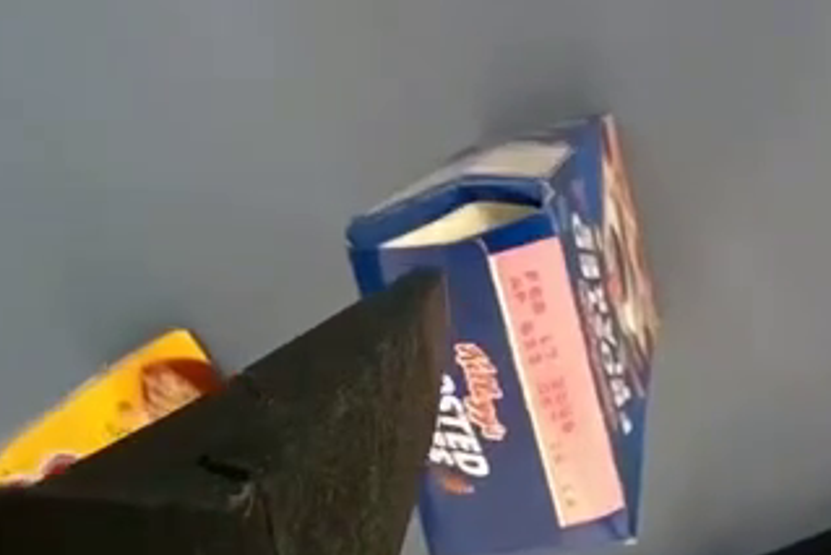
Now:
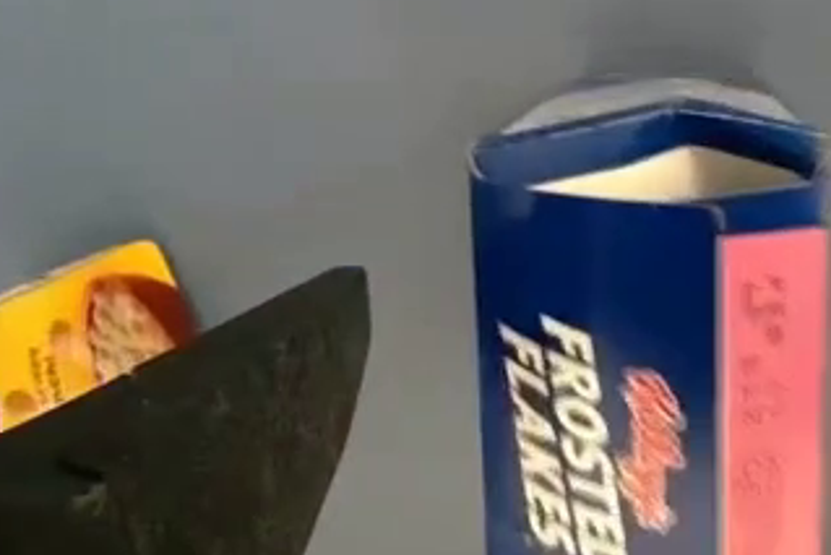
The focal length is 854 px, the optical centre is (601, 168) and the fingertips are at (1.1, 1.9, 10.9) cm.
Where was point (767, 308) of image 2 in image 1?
[529, 292]
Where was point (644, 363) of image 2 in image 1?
[464, 338]
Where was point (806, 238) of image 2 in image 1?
[545, 244]
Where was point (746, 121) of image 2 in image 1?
[499, 182]
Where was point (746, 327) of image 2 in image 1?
[518, 305]
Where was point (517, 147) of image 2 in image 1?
[371, 222]
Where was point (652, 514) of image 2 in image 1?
[491, 429]
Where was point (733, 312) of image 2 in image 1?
[507, 298]
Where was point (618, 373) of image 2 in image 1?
[451, 348]
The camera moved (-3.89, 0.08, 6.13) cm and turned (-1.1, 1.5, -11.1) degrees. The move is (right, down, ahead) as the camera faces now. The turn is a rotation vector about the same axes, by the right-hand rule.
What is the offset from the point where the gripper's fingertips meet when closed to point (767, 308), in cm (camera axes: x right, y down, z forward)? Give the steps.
Same point in image 1: (529, 292)
Lens distortion: small
With the camera's turn undone = (529, 292) rotated by (1.1, -1.5, 11.1) degrees = (486, 257)
Parallax in x = 486 - 767 = -281 px
Pixels from centre = 486 - 601 = -115 px
Depth = (focal length × move right - pixels from centre × move ahead) / parallax = (854 × (-3.89) - (-115) × 6.13) / (-281) = (-3322.06 - (-704.95)) / (-281) = -2617.11 / (-281) = 9.3 cm
Right of the camera = (x - centre x) × depth / focal length = (767 - 601) × 9.3 / 854 = 1.8 cm
Down from the camera = (y - centre y) × depth / focal length = (308 - 168) × 9.3 / 854 = 1.5 cm
From the fingertips = (right, down, depth) - fingertips = (1.8, 1.5, 9.3) - (1.1, 1.9, 10.9) = (0.7, -0.4, -1.6) cm
Between the fingers? yes
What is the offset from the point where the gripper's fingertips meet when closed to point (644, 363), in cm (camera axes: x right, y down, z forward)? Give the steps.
Same point in image 1: (464, 338)
Lens distortion: small
With the camera's turn undone = (464, 338) rotated by (1.1, -1.5, 11.1) degrees = (413, 290)
Parallax in x = 413 - 644 = -231 px
Pixels from centre = 413 - 601 = -188 px
Depth = (focal length × move right - pixels from centre × move ahead) / parallax = (854 × (-3.89) - (-188) × 6.13) / (-231) = (-3322.06 - (-1152.44)) / (-231) = -2169.62 / (-231) = 9.4 cm
Right of the camera = (x - centre x) × depth / focal length = (644 - 601) × 9.4 / 854 = 0.5 cm
Down from the camera = (y - centre y) × depth / focal length = (363 - 168) × 9.4 / 854 = 2.1 cm
From the fingertips = (right, down, depth) - fingertips = (0.5, 2.1, 9.4) - (1.1, 1.9, 10.9) = (-0.6, 0.2, -1.5) cm
Between the fingers? yes
